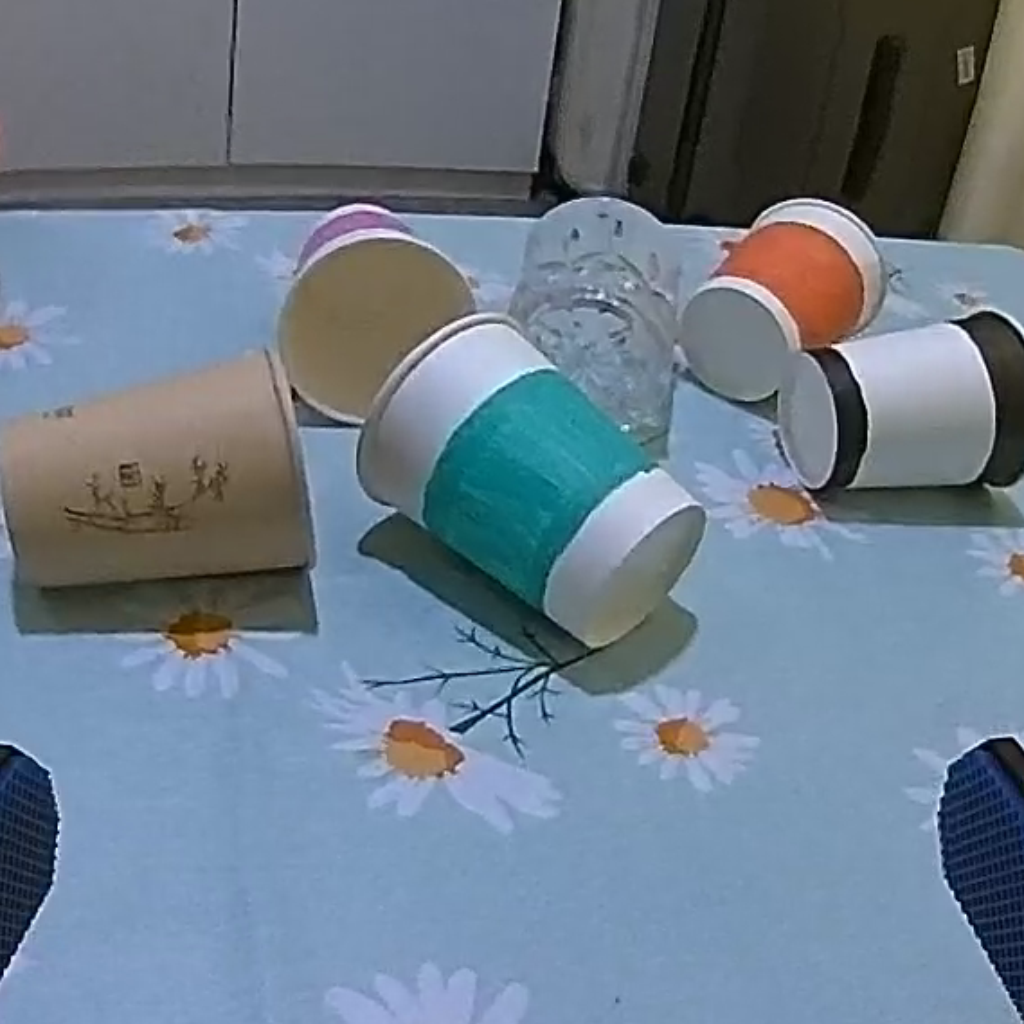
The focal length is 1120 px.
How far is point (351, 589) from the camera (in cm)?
34.5
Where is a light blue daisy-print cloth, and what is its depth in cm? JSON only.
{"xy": [476, 992], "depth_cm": 23.2}
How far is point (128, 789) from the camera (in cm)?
26.6
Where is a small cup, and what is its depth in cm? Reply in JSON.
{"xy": [485, 440], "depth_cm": 32.6}
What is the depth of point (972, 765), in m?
0.104
